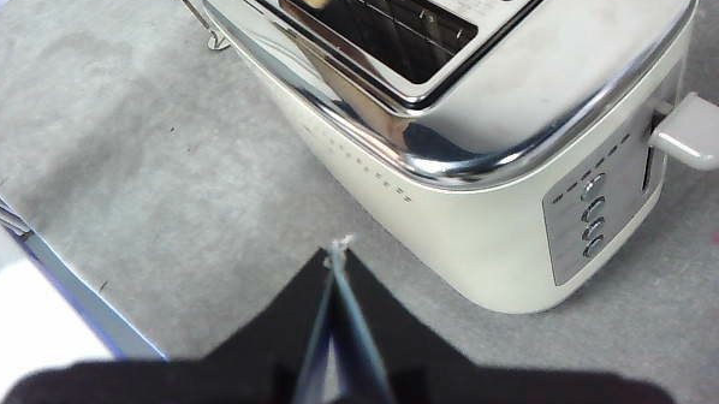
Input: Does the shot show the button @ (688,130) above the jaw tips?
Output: Yes.
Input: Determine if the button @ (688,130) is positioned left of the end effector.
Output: no
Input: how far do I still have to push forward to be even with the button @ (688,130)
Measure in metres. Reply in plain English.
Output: Ignoring sideways offset, the button @ (688,130) is ahead of the fingertips along the gripper's axis by 0.094 metres.
